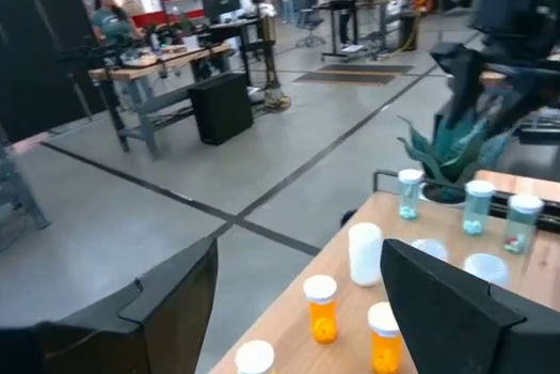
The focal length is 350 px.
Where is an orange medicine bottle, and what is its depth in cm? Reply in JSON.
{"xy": [255, 356], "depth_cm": 23.9}
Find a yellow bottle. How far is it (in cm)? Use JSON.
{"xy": [319, 284], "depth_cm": 29.0}
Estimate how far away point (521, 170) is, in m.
2.089
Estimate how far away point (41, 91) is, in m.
4.168
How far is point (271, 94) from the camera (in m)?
4.383
